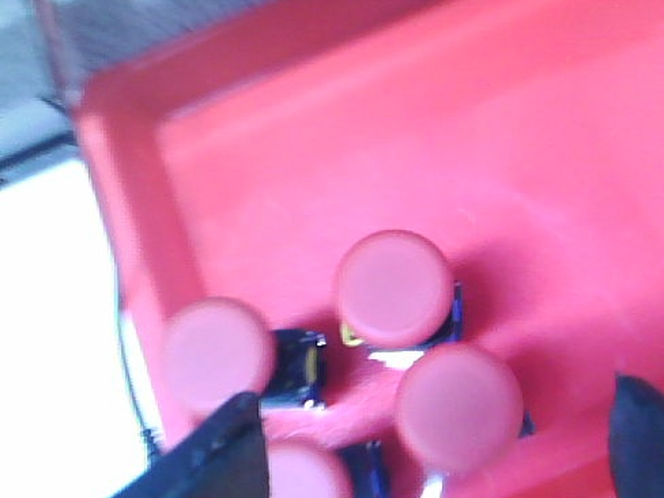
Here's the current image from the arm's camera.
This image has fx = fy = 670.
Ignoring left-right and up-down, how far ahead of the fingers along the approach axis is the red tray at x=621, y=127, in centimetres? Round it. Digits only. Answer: 20
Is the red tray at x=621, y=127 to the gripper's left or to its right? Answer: right
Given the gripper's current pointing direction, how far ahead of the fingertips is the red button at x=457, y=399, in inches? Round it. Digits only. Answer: 3
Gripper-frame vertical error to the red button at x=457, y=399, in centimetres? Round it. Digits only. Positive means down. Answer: 4
